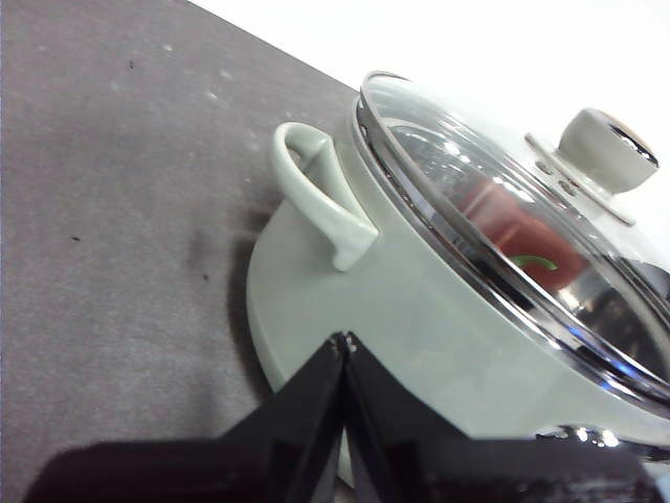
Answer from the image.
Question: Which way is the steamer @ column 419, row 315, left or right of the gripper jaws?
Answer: Right

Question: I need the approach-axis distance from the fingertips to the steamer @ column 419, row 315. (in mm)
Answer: 51 mm

